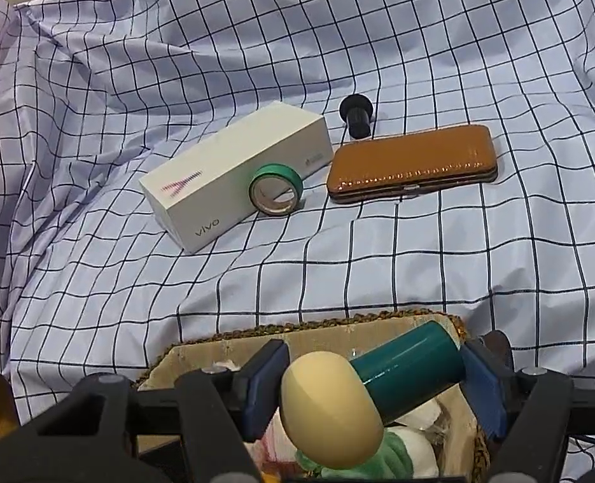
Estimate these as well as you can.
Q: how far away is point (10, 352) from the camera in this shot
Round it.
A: 44 centimeters or so.
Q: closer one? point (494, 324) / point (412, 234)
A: Going with point (494, 324).
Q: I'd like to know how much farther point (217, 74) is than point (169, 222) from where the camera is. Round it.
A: Around 21 centimeters deeper.
